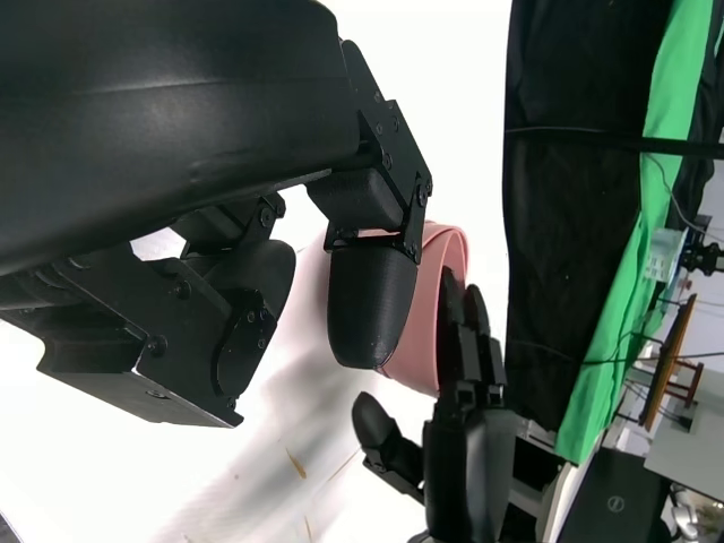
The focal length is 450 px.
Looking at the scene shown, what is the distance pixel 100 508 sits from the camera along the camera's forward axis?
24.7cm

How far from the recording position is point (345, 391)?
1.330 ft

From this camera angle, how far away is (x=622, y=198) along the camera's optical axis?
771 millimetres

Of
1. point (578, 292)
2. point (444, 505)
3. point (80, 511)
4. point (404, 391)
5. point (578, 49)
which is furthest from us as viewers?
point (578, 292)

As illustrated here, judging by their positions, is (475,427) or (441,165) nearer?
(475,427)

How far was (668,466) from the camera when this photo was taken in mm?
1312

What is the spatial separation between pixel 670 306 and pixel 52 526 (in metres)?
1.472

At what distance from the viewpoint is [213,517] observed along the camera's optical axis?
31.8 cm

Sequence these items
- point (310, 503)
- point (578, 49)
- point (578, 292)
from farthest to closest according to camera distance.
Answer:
point (578, 292) → point (578, 49) → point (310, 503)

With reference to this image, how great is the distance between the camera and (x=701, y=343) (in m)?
1.662

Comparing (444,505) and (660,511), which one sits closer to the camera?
(444,505)

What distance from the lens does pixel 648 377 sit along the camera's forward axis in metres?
1.284

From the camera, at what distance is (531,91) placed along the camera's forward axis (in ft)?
2.576

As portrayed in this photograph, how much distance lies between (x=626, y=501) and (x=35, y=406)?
5.288ft

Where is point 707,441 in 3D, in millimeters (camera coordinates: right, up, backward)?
(1027, -516, -1343)

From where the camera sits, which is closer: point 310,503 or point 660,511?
point 310,503

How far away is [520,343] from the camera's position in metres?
1.063

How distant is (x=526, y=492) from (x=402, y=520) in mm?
1032

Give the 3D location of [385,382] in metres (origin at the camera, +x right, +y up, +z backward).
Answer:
(0.017, -0.113, -0.455)

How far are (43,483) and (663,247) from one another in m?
1.080

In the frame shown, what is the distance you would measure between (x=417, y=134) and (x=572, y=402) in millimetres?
885

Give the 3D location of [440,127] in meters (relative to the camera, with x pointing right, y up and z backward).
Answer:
(0.067, 0.134, -0.415)

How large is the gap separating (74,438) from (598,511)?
1.552 m
